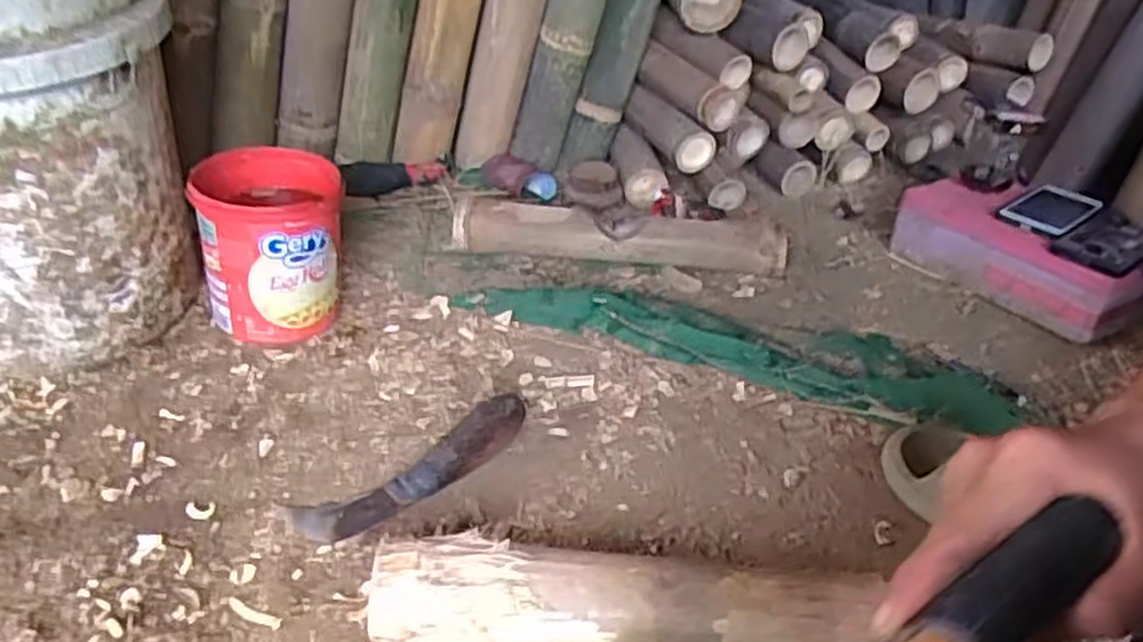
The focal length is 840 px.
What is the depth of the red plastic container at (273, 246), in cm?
87.2
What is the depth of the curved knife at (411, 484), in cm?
70.8
